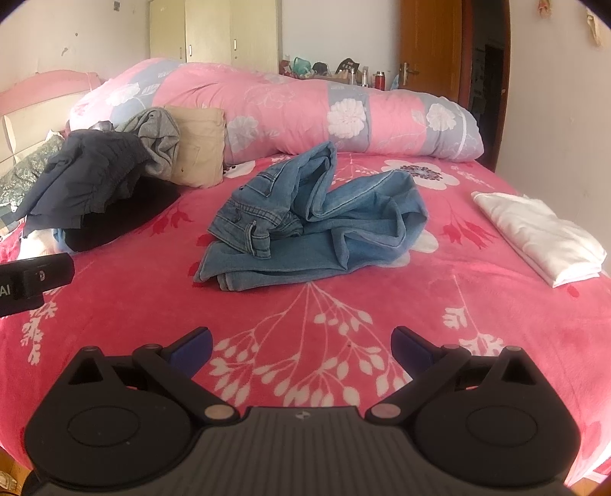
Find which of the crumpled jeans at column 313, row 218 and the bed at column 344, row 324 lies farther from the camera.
The crumpled jeans
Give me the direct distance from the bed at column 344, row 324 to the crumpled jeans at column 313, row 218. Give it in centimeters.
About 17cm
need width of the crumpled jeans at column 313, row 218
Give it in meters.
About 0.18m
